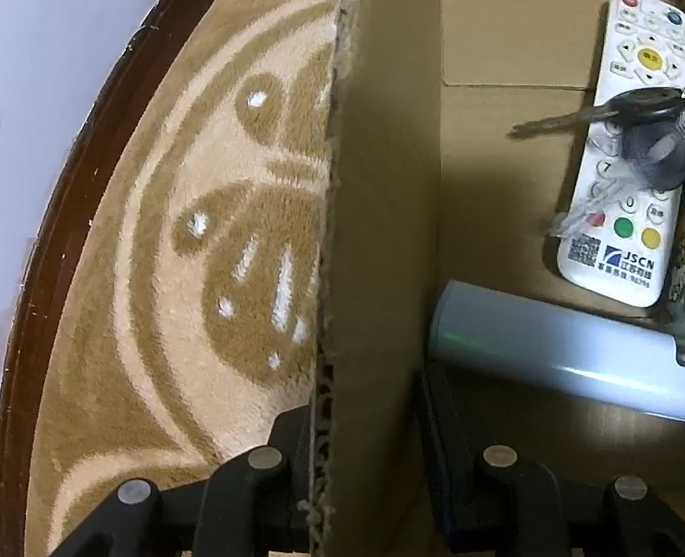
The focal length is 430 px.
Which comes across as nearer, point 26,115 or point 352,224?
point 352,224

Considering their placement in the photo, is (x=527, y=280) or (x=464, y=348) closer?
(x=464, y=348)

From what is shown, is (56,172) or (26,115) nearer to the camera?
(26,115)

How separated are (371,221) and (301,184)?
0.427 feet

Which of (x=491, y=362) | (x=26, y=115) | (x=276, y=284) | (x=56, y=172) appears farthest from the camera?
(x=56, y=172)

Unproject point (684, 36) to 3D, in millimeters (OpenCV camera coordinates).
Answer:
(149, -107, 122)

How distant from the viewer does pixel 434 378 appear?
0.107m

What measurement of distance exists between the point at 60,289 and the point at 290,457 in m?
1.070

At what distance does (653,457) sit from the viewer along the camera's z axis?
0.385ft

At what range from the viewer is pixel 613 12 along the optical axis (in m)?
0.136

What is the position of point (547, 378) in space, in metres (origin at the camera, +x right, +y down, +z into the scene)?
(0.062, 0.031, 0.119)

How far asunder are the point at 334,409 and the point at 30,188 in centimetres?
103.5

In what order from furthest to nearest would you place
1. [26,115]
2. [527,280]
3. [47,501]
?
[26,115], [47,501], [527,280]

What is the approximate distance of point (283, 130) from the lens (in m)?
0.213

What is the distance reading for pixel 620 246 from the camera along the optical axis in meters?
0.125

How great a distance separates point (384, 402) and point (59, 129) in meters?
1.038

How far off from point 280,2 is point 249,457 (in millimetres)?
270

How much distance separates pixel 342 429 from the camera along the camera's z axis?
67 mm

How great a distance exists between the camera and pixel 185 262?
21.7cm

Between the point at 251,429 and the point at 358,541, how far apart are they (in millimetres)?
125

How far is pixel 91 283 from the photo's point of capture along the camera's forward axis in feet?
0.795

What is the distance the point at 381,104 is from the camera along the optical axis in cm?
8.4

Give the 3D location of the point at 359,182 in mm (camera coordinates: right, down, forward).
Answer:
(3, -16, 73)
